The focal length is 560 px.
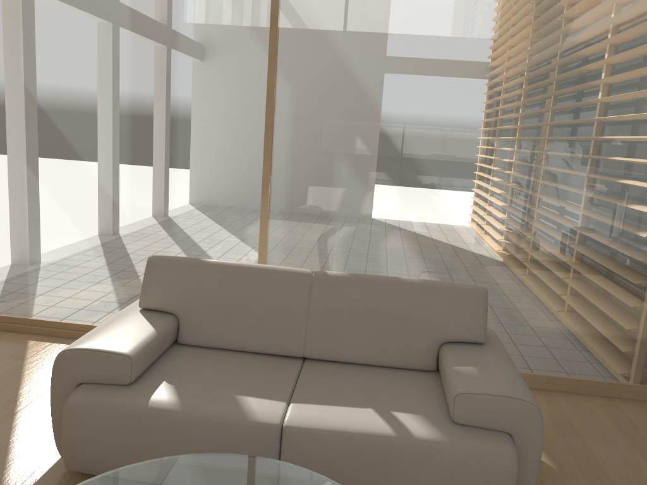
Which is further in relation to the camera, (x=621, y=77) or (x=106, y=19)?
(x=106, y=19)

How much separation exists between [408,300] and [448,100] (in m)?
1.35

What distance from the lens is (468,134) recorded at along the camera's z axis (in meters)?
3.42

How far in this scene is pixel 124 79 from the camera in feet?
11.8

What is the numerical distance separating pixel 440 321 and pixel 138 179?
7.22ft

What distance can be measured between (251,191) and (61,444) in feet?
6.02

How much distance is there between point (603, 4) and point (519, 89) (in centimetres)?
64

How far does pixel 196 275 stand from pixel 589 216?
237cm

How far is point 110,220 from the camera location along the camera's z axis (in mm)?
3794

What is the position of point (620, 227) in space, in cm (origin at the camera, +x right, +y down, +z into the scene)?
(182, -9, 343)

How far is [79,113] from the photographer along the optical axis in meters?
3.68

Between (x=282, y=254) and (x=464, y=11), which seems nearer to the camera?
(x=464, y=11)

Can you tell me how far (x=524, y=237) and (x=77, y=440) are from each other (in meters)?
2.70

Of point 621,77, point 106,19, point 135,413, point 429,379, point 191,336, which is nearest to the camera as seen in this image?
point 135,413

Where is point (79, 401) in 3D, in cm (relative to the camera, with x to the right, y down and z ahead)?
(-100, 65, 230)

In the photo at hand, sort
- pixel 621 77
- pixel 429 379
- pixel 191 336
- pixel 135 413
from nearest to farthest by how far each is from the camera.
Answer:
pixel 135 413
pixel 429 379
pixel 191 336
pixel 621 77

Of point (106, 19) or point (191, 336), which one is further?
point (106, 19)

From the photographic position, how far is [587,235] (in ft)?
11.4

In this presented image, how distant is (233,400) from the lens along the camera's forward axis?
7.67 ft

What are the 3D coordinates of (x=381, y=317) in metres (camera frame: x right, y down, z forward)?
(0.29, 0.37, 2.78)

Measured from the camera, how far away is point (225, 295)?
2.85 m

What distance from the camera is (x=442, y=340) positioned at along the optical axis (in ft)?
9.00

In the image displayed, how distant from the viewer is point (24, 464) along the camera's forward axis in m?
2.50
